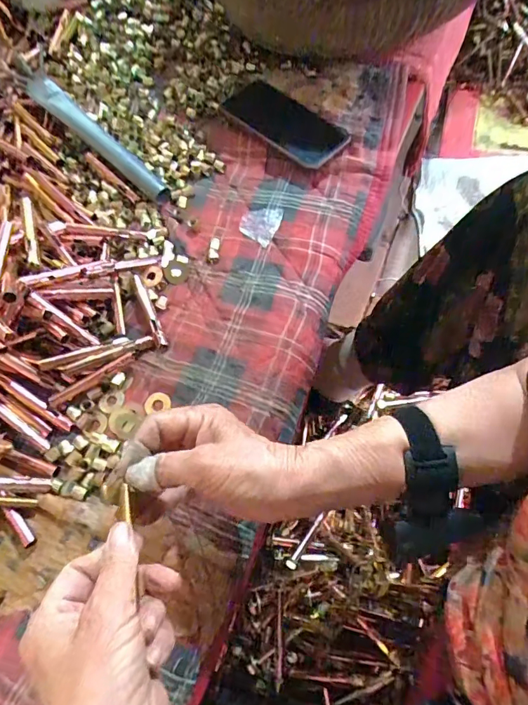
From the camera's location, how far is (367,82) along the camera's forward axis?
562 millimetres

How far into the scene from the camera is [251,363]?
426 mm

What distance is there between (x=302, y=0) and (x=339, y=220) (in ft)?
0.808

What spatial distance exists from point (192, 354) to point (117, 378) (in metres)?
0.075

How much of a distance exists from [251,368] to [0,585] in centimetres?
27.5

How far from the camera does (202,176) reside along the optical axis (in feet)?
1.760

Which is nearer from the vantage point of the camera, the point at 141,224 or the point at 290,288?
the point at 290,288

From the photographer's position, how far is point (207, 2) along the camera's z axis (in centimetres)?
64.3

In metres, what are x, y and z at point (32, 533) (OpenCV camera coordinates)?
(-0.193, 0.152, 0.373)

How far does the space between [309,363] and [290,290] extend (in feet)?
0.255

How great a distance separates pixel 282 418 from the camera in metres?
0.417

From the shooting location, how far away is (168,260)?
1.584 ft

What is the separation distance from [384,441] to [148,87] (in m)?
0.550

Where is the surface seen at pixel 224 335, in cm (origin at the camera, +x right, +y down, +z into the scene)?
(-3.9, -1.7, 44.5)

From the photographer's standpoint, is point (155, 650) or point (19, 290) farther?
point (19, 290)

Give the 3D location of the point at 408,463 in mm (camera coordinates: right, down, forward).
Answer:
(100, 77, 309)

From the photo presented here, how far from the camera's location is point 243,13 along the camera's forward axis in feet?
1.858

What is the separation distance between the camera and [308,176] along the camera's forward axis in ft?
1.702

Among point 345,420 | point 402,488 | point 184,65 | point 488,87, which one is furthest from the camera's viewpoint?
point 488,87

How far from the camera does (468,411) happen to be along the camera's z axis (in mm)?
319

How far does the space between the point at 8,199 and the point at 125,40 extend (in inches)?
11.30

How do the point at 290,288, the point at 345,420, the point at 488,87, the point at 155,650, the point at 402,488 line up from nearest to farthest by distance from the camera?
1. the point at 155,650
2. the point at 402,488
3. the point at 290,288
4. the point at 345,420
5. the point at 488,87

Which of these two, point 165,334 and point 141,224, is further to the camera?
point 141,224
